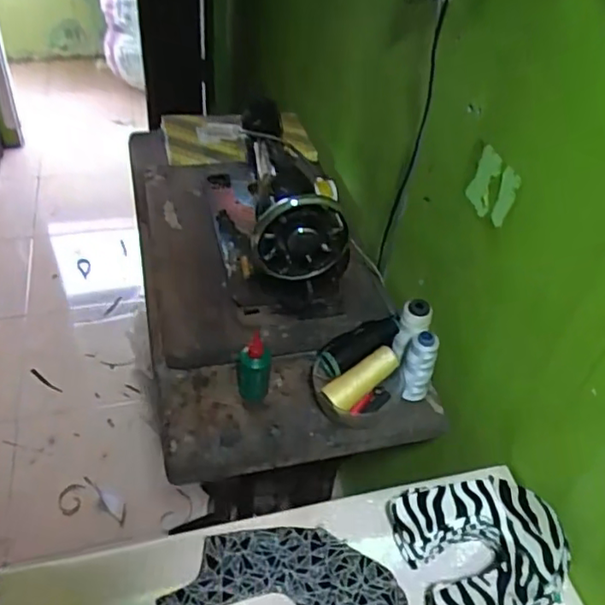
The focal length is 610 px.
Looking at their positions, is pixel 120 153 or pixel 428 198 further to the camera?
pixel 120 153

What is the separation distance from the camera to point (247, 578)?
64.1cm

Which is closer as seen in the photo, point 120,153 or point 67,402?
point 67,402

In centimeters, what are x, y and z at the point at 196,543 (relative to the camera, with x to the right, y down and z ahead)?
(-11.5, 26.2, 66.3)

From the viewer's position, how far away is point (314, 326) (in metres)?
0.921

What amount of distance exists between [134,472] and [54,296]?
743mm

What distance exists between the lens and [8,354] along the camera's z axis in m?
1.737

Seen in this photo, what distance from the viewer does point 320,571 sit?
0.641 meters

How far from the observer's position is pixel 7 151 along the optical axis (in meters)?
2.382

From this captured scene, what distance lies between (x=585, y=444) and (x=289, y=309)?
18.05 inches

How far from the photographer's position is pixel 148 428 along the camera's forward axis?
1.647 metres

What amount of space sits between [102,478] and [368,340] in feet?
3.179

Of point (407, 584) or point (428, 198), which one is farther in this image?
point (428, 198)

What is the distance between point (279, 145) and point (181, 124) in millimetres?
395

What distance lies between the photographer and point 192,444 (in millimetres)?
773

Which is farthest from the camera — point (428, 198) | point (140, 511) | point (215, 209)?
point (140, 511)

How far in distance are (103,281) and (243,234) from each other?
113.4 centimetres

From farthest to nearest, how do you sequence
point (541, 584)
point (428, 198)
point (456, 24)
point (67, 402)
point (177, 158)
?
point (67, 402) > point (177, 158) > point (428, 198) > point (456, 24) > point (541, 584)

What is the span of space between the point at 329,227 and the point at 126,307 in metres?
1.186

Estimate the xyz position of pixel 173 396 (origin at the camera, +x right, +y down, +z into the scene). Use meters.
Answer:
(-0.176, 0.128, 0.835)

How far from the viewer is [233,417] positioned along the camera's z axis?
814mm

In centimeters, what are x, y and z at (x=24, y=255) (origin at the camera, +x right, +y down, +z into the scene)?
(-92.2, -15.4, 202.3)

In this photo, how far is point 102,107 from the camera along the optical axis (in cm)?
267.0
